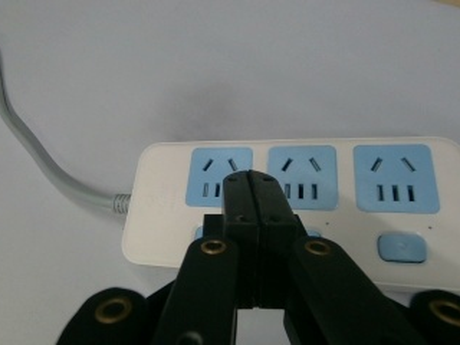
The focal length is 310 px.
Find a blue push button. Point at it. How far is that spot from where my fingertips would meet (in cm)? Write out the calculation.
Where the fingertips would meet: pixel (239, 190), depth ≈ 11.2 cm
Blue push button: pixel (403, 247), depth ≈ 13.1 cm
Forward = object depth − fingertip depth = 13.1 − 11.2 = 1.9 cm
Right of the fingertips ≈ 7.1 cm
Down from the fingertips ≈ 2.5 cm
Total distance = √(forward² + right² + down²) = √(1.9² + 7.1² + 2.5²) = 7.8 cm
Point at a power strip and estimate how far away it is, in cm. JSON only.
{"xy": [380, 191], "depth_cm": 14.3}
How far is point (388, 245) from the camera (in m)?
0.13
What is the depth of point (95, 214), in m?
0.21
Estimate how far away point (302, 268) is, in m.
0.06
